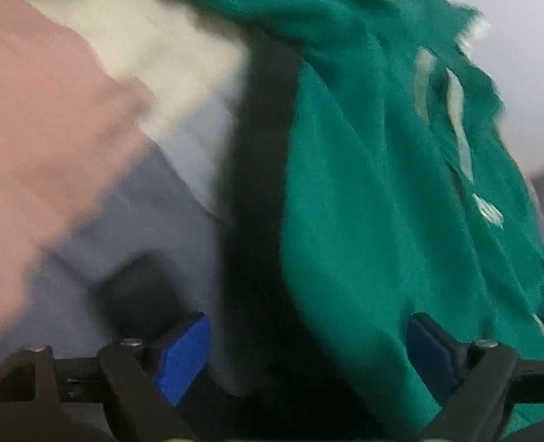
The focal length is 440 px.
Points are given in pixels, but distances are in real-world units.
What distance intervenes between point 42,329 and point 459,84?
0.634 m

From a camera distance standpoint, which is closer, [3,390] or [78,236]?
[3,390]

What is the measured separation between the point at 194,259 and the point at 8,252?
0.322 ft

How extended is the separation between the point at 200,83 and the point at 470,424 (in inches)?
9.53

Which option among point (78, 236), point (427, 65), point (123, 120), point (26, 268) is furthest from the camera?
point (427, 65)

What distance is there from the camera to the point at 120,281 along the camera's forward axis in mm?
174

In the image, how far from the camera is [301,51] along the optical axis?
0.312m

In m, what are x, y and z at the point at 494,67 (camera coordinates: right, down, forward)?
(0.894, -0.637, 1.567)

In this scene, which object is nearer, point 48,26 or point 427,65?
point 48,26

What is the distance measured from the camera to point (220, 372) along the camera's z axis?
0.646 ft

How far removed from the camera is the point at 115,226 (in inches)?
7.20

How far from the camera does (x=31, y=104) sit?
0.537ft

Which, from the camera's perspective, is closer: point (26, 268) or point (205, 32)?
point (26, 268)

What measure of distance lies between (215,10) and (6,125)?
178 mm

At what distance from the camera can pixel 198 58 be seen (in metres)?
0.264

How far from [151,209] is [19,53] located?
10.2cm

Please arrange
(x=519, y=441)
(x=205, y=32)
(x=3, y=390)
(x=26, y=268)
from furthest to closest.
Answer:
(x=205, y=32) > (x=26, y=268) > (x=3, y=390) > (x=519, y=441)

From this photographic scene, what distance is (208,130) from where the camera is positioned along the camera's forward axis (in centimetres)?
25.7

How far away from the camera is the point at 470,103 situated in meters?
0.602

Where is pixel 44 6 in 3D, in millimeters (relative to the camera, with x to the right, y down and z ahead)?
(-127, -116, 197)

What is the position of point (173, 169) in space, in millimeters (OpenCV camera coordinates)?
(-51, -27, 225)

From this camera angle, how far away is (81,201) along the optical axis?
0.169 metres

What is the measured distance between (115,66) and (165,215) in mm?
83
